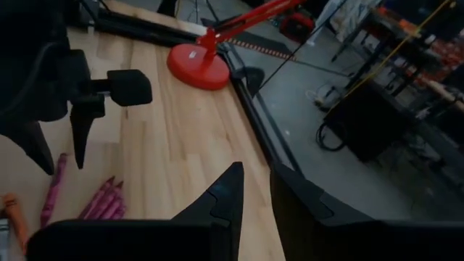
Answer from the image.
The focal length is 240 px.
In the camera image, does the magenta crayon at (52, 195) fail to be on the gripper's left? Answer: no
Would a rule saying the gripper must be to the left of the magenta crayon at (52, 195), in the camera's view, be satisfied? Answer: no
